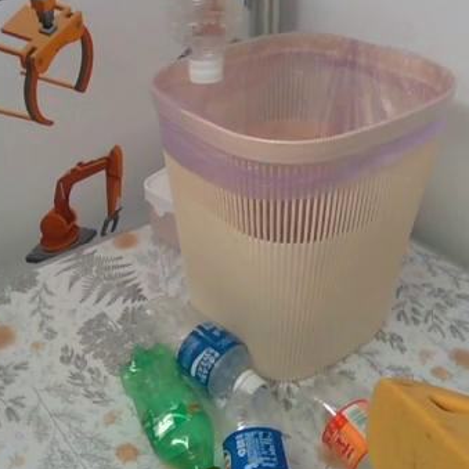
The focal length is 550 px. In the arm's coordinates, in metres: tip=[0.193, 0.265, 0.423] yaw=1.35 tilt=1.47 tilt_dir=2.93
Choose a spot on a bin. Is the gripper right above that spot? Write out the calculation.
Bin: at (299, 158)
Spot straight below the gripper: below the image
Error right in the image: about 0.097 m
Error up in the image: about 0.319 m
Image right, in the arm's axes = (cos(yaw), sin(yaw)) = (cos(1.35), sin(1.35)) = (0.219, 0.976)
Image up, in the arm's axes = (-sin(yaw), cos(yaw)) = (-0.976, 0.219)
Move = error right * image right + error up * image up = 0.097 * (0.219, 0.976) + 0.319 * (-0.976, 0.219) = (-0.290, 0.165) m
Target = tip + move = (0.193, 0.265) + (-0.290, 0.165) = (-0.097, 0.430) m
Length of the move = sqrt((-0.290)^2 + 0.165^2) = 0.334 m
Lined up (within 0.02 m)? 0.334 >= 0.02, so no
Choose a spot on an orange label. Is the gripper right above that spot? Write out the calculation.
Orange label: at (345, 435)
Spot straight below the gripper: below the image
Error right in the image: about 0.134 m
Error up in the image: about 0.238 m
Image right, in the arm's axes = (cos(yaw), sin(yaw)) = (cos(1.35), sin(1.35)) = (0.219, 0.976)
Image up, in the arm's axes = (-sin(yaw), cos(yaw)) = (-0.976, 0.219)
Move = error right * image right + error up * image up = 0.134 * (0.219, 0.976) + 0.238 * (-0.976, 0.219) = (-0.203, 0.183) m
Target = tip + move = (0.193, 0.265) + (-0.203, 0.183) = (-0.010, 0.448) m
Length of the move = sqrt((-0.203)^2 + 0.183^2) = 0.273 m
Lined up (within 0.02 m)? 0.273 >= 0.02, so no
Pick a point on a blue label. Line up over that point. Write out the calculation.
Blue label: at (252, 448)
Spot straight below the gripper: below the image
Error right in the image: about 0.052 m
Error up in the image: about 0.228 m
Image right, in the arm's axes = (cos(yaw), sin(yaw)) = (cos(1.35), sin(1.35)) = (0.219, 0.976)
Image up, in the arm's axes = (-sin(yaw), cos(yaw)) = (-0.976, 0.219)
Move = error right * image right + error up * image up = 0.052 * (0.219, 0.976) + 0.228 * (-0.976, 0.219) = (-0.211, 0.101) m
Target = tip + move = (0.193, 0.265) + (-0.211, 0.101) = (-0.018, 0.366) m
Length of the move = sqrt((-0.211)^2 + 0.101^2) = 0.234 m
Lined up already (within 0.02 m)? 0.234 >= 0.02, so no
